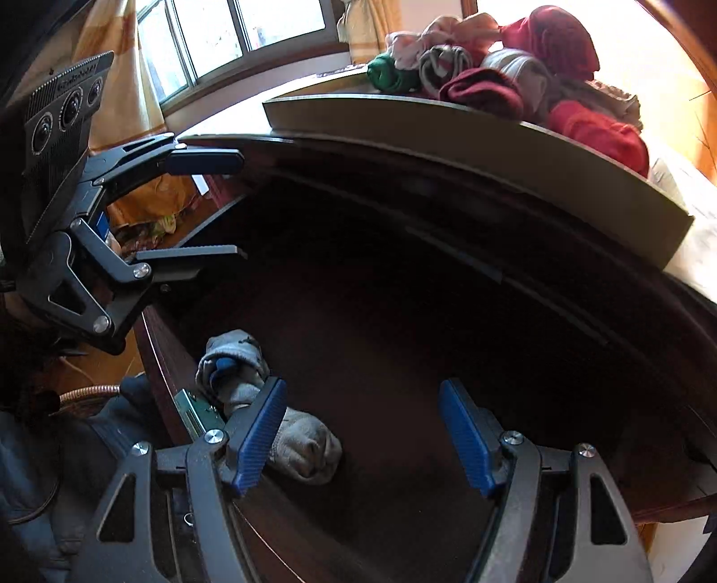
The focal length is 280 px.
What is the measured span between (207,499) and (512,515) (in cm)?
7.0

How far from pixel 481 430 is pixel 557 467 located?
30 mm

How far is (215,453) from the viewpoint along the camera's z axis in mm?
63

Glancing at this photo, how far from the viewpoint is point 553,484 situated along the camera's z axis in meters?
0.056

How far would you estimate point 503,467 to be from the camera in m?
0.062

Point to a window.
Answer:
(233, 36)

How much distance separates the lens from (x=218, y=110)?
1.197 m

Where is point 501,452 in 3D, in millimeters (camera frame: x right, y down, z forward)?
(41, 42, 66)

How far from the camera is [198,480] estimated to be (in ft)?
0.165

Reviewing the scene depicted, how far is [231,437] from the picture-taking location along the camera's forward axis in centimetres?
7.0

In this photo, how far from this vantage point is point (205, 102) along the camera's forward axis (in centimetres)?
115.4

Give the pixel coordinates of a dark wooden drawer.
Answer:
[403,359]

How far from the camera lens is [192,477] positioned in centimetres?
5.1

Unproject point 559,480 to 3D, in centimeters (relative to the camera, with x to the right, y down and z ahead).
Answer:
(6.0, 5.2, 5.5)
